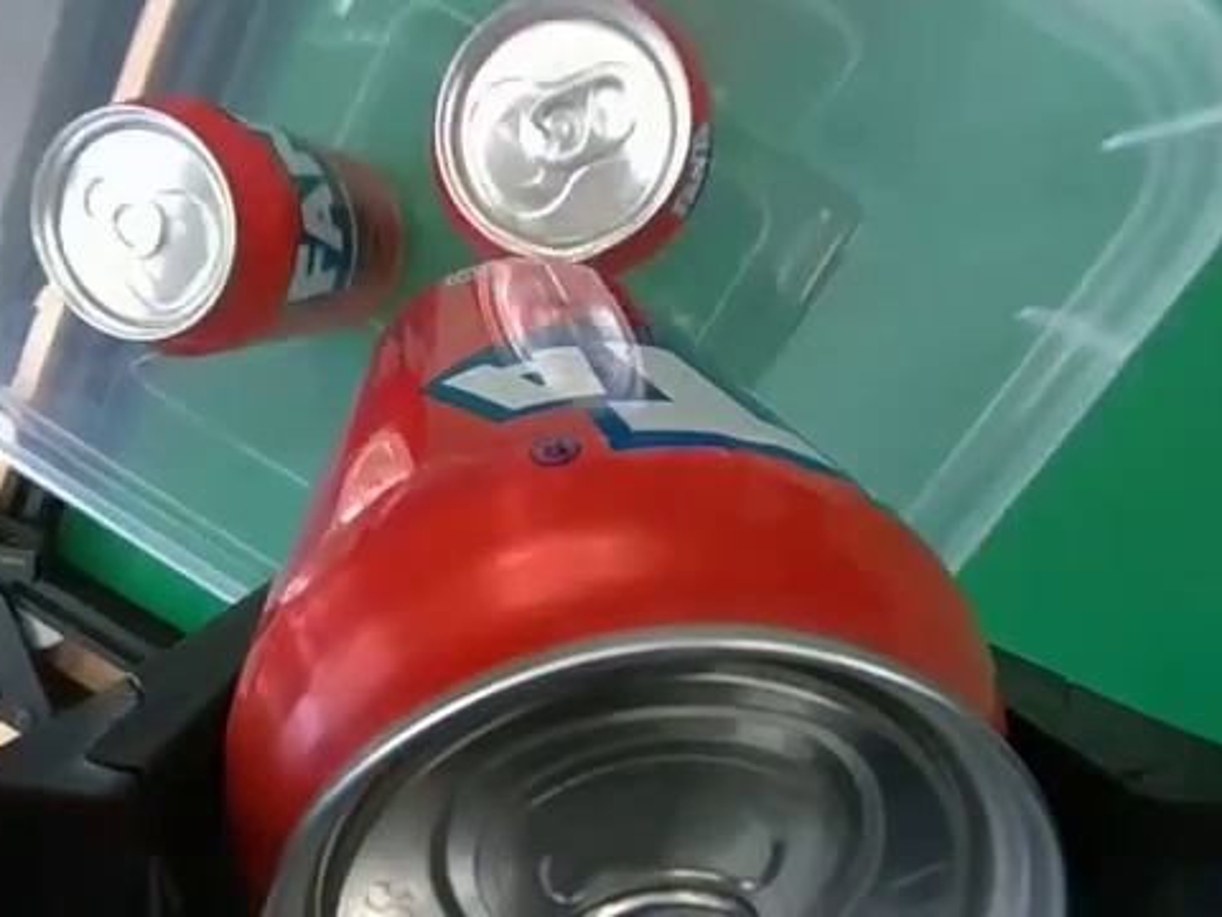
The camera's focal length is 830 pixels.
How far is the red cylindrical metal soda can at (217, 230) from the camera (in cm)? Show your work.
Real size ≈ 5.8 cm
Edge pixels: (217, 108), (217, 350)
Size in pixels = 350 − 108 = 242 px
Distance = focal length × real size ÷ size in pixels = 830 × 5.8 ÷ 242 = 19.9 cm
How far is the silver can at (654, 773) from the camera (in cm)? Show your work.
Real size ≈ 5.1 cm
Edge pixels: (344, 773), (1024, 773)
Size in pixels = 1024 − 344 = 680 px
Distance = focal length × real size ÷ size in pixels = 830 × 5.1 ÷ 680 = 6.2 cm
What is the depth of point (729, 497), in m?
0.07
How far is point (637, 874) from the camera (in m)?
0.07
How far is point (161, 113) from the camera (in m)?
0.19
